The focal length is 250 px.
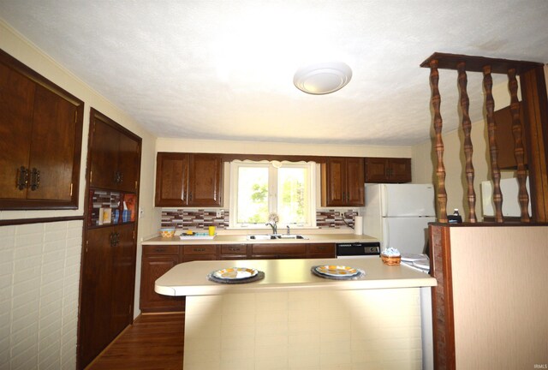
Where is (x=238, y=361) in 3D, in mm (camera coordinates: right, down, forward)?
(-211, 1048, 1462)

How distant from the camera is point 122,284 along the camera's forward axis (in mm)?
2693

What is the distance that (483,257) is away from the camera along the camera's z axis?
1417 millimetres

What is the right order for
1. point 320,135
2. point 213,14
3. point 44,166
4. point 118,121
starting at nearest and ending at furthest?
point 213,14, point 44,166, point 118,121, point 320,135

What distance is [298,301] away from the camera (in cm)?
155

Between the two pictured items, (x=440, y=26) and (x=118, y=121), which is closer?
(x=440, y=26)

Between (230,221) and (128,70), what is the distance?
2.56m

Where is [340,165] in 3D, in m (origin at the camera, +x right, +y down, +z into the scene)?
(1.06, -0.31, 3.95)

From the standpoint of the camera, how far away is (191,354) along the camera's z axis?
4.67 ft

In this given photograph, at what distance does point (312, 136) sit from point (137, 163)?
234 cm

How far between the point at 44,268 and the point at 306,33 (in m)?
2.27

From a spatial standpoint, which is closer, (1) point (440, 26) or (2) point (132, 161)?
(1) point (440, 26)

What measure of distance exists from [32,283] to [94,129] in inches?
49.8

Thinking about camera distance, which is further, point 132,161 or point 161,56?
point 132,161

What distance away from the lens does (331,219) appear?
4.13 metres

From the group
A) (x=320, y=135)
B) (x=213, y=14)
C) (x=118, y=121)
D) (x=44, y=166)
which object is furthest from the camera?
(x=320, y=135)

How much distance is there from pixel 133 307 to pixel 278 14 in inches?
132

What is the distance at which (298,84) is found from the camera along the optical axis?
175cm

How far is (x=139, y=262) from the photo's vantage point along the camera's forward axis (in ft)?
10.3

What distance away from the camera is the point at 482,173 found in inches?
109

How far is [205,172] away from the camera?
3662 mm

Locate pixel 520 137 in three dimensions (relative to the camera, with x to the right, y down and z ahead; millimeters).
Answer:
(1541, -297, 1544)

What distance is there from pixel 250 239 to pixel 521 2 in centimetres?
319
